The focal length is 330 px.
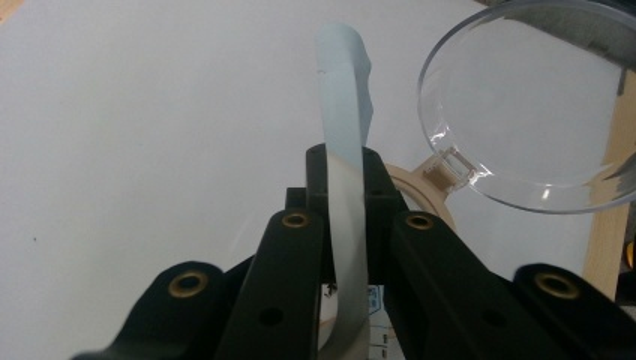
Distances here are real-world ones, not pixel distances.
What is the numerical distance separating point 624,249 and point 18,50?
0.522m

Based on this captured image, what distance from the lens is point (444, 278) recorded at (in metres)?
0.060

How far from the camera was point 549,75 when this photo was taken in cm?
29.9

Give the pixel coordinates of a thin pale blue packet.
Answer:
[344, 90]

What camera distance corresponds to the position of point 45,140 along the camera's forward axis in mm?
240

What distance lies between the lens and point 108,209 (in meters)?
0.230

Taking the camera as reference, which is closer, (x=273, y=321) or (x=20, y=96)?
(x=273, y=321)

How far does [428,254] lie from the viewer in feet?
0.220

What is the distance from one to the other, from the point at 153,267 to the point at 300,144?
0.137 metres

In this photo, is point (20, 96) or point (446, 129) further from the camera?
point (20, 96)

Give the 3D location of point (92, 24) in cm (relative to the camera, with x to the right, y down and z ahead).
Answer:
(-18.9, -13.0, 27.0)

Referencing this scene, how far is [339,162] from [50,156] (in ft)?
0.822

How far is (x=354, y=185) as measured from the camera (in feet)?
0.288

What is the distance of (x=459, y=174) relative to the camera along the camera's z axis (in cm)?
14.8

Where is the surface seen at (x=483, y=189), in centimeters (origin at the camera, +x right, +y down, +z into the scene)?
(7.1, 0.4, 13.9)

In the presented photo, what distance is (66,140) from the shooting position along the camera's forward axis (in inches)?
9.49

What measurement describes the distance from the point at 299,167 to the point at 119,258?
0.463ft

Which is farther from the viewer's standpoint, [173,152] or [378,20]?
[378,20]
